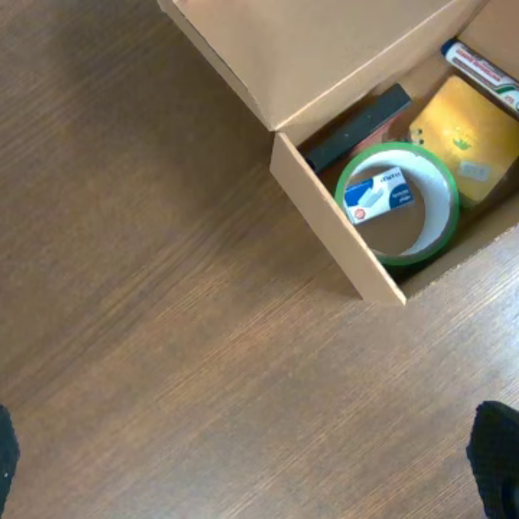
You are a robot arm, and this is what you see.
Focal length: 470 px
- If the gripper pulled the green tape roll located at column 443, row 209 sideways toward itself, which way would the green tape roll located at column 443, row 209 slide, right or left, from the camera's view?
- left
- Would moving the gripper right in the camera's view bring it closer to the green tape roll located at column 443, row 209?
- yes
